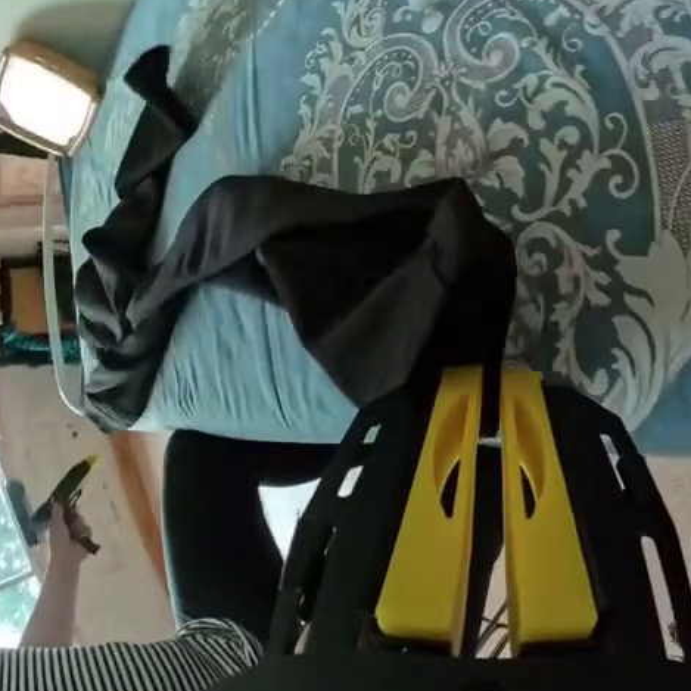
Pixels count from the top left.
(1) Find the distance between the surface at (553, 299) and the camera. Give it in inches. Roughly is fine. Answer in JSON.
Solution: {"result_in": 7}
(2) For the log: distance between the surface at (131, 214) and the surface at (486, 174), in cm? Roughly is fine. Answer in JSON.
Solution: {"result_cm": 58}
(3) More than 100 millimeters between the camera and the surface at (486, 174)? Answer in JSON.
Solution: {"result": true}
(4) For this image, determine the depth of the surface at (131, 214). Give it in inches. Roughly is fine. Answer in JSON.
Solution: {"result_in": 24}
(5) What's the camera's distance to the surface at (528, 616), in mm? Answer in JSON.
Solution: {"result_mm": 51}
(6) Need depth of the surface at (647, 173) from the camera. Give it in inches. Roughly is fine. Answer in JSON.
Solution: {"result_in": 6}
